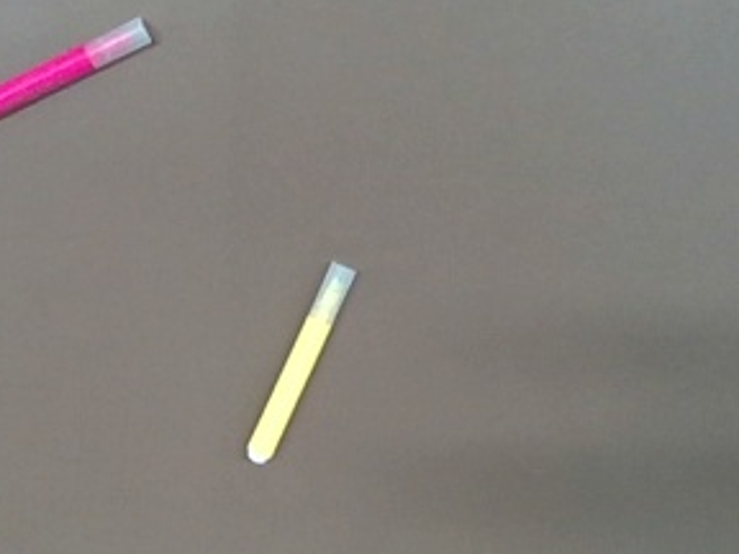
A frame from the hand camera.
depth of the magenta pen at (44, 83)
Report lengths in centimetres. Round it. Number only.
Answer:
55
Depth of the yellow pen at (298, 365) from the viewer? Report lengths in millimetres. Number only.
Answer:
601
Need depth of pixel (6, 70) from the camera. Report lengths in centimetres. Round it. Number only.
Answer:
56
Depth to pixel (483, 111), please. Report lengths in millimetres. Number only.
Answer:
582
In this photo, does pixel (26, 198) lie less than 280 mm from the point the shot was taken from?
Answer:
No.
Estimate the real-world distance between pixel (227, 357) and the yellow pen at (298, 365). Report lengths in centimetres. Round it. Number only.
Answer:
4
